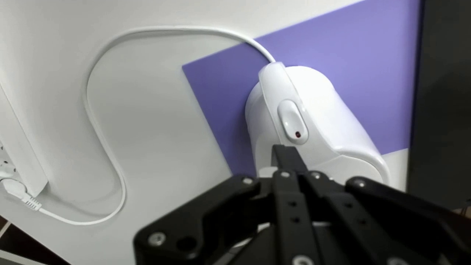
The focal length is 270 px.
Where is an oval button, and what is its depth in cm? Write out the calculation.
Pixel: (290, 116)
Endpoints: (282, 100), (302, 144)
Apparent span = √((302 - 282)² + (144 - 100)²) = 48 px
True span ≈ 4.0 cm
Distance = focal length × true span / apparent span = 270 × 4.0 / 48 = 22.5 cm
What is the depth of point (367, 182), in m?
0.120
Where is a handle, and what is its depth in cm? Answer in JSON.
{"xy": [273, 82], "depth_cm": 24.5}
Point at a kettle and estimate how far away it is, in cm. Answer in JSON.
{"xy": [327, 99], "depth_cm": 28.2}
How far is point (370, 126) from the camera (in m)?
0.427
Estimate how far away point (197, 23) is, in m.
0.330
